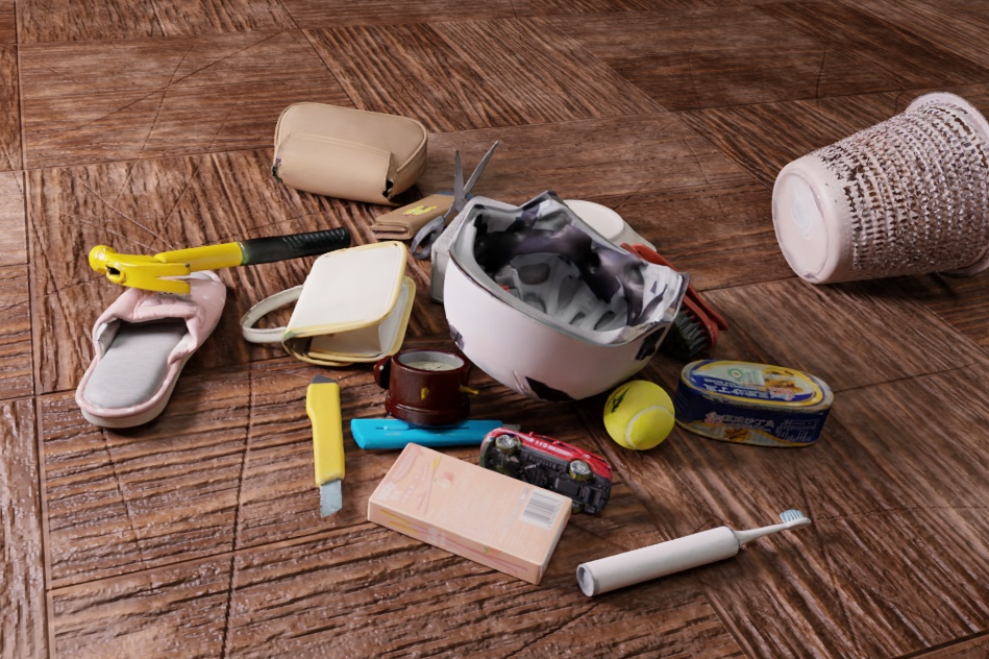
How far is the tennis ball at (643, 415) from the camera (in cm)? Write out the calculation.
Edges: (603, 415), (674, 415)
True size across the view ≈ 6.7 cm
Apparent size = 674 − 603 = 71 px
Focal length ≈ 960 px
Depth = focal length × true size / apparent size = 960 × 6.7 / 71 = 90.6 cm
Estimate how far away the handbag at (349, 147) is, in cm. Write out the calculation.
Edges: (274, 141), (425, 166)
True size across the view ≈ 20.3 cm
Apparent size = √((425 − 274)² + (166 − 141)²) = 153 px
Depth = focal length × true size / apparent size = 960 × 20.3 / 153 = 127.4 cm
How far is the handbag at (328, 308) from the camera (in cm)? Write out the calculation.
Edges: (241, 325), (415, 295)
True size across the view ≈ 19.0 cm
Apparent size = √((415 − 241)² + (325 − 295)²) = 177 px
Depth = focal length × true size / apparent size = 960 × 19.0 / 177 = 103.1 cm
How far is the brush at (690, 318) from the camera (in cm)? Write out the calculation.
Edges: (621, 244), (716, 343)
True size across the view ≈ 15.0 cm
Apparent size = √((716 − 621)² + (343 − 244)²) = 137 px
Depth = focal length × true size / apparent size = 960 × 15.0 / 137 = 105.1 cm
